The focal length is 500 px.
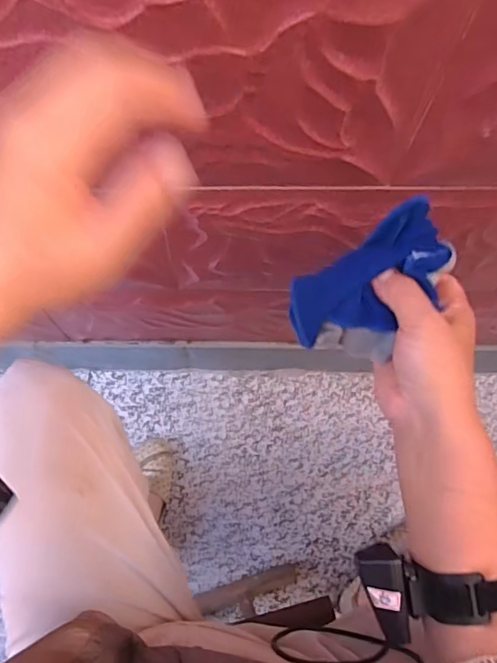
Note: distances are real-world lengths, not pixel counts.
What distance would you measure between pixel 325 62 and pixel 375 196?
0.491 feet

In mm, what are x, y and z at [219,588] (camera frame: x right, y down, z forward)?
(-49, 435, 778)

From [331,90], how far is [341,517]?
2.211 ft

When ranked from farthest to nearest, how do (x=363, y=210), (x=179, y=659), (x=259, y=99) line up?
1. (x=363, y=210)
2. (x=259, y=99)
3. (x=179, y=659)

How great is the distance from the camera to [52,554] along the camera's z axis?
1.358 feet

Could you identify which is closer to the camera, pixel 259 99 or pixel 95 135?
pixel 95 135

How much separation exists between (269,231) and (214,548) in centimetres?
55.4

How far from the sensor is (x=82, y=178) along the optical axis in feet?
0.763

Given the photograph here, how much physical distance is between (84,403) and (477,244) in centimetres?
42.0

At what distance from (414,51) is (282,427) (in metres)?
0.634

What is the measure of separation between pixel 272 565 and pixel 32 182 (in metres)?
0.750

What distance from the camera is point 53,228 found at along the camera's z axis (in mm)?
237

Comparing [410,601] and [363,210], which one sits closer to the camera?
[410,601]

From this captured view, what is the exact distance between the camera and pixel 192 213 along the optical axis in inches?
19.60

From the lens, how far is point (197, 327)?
2.540 ft

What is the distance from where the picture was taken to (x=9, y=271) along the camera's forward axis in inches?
9.51

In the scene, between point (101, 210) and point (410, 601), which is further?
point (410, 601)

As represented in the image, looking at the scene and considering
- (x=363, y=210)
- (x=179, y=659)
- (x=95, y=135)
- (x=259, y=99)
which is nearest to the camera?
(x=95, y=135)

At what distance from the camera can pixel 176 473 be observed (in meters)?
0.858

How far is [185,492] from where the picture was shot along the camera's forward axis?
33.36 inches

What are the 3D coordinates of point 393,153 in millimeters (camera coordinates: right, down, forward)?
(109, -129, 443)

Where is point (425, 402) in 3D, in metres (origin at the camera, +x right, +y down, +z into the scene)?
(0.118, 0.052, 0.351)

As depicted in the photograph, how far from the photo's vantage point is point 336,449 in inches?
34.94
